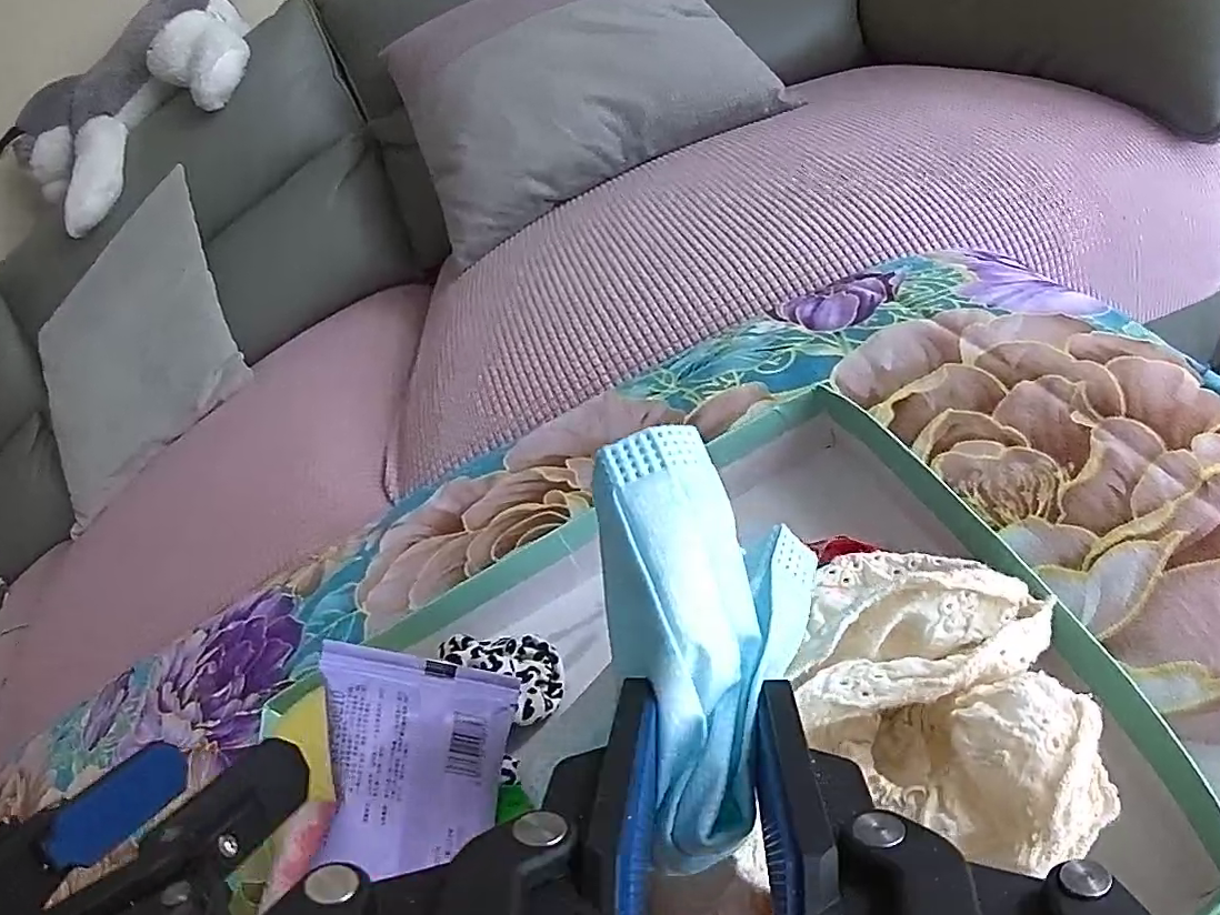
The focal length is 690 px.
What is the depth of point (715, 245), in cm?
46.4
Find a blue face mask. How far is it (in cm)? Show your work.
Location: (702, 615)
Edge pixels: (612, 656), (803, 636)
Span in pixels = sqrt((803 - 612)^2 + (656 - 636)^2) = 192 px
Physical span ≈ 3.5 cm
Depth = focal length * physical span / span in pixels = 690 * 3.5 / 192 = 12.6 cm
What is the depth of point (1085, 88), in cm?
50.6
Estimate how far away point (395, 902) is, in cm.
6.6
